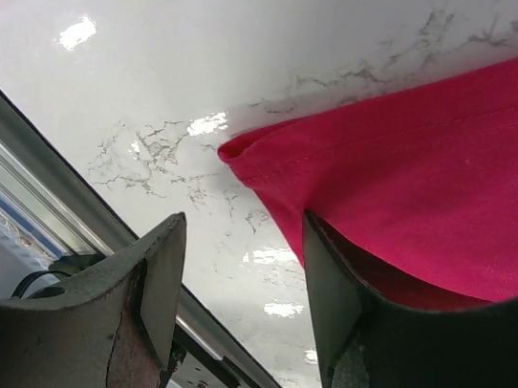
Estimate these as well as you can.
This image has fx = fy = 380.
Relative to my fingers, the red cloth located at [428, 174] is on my right.
